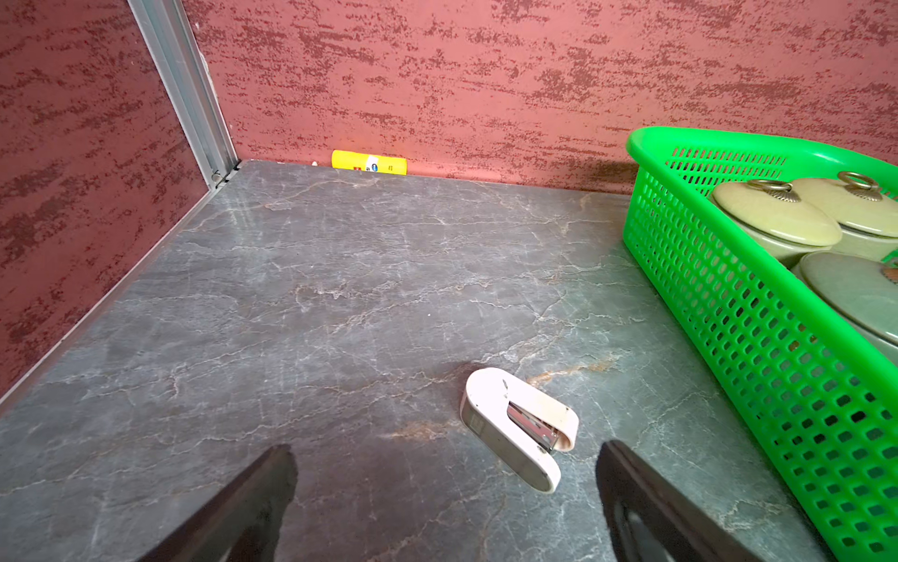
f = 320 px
In reality, the stapler at pixel [519, 420] is 56 millimetres wide.
Measured from the camera, the stapler at pixel [519, 420] is 180 millimetres away.
